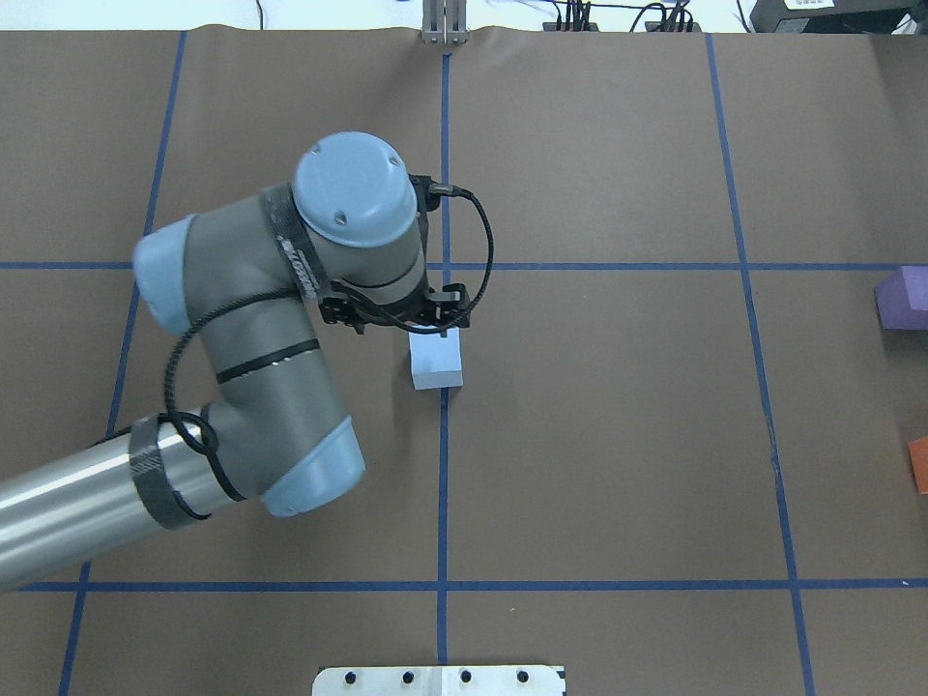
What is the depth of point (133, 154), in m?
0.956
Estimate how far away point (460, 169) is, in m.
0.952
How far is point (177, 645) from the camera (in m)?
0.732
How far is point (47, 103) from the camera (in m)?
0.983
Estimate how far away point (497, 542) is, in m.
0.775
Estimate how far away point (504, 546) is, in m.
0.772
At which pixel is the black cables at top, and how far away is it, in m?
(570, 16), 1.140 m
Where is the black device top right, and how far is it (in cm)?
(768, 16), 115.4 cm
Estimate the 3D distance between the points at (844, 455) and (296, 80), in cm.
90.3
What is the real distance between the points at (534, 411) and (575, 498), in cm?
11.4
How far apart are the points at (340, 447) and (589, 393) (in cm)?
44.3
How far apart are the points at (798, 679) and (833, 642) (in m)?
0.057
